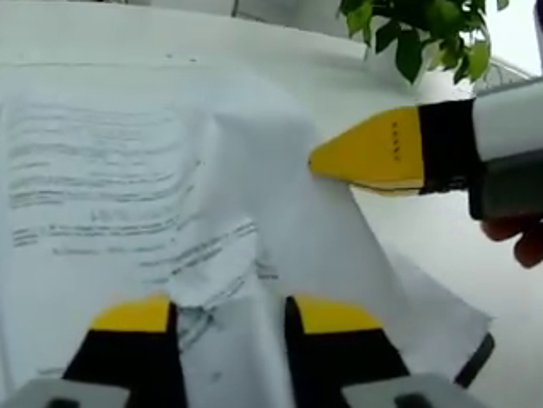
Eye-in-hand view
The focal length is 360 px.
Question: What distance separates the spot at (74, 192) from the camera?
Answer: Approx. 15.7 centimeters

Question: The spot at (294, 277) closer than 30 centimeters to the lens?
Answer: Yes

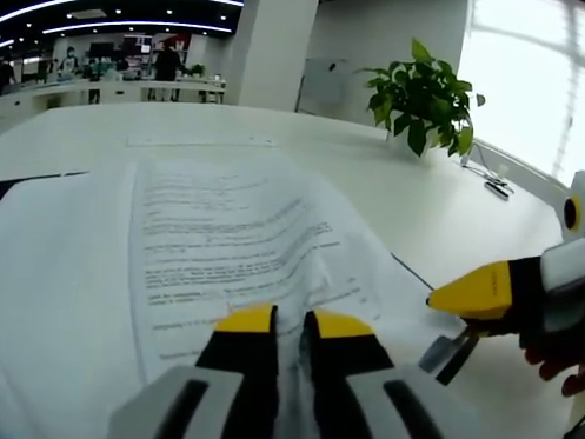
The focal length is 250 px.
Question: What distance separates the spot at (318, 86) from the camera?
Answer: Approx. 307.4 centimeters

Question: The spot at (458, 194) closer than 100 centimeters to the lens?
Answer: Yes

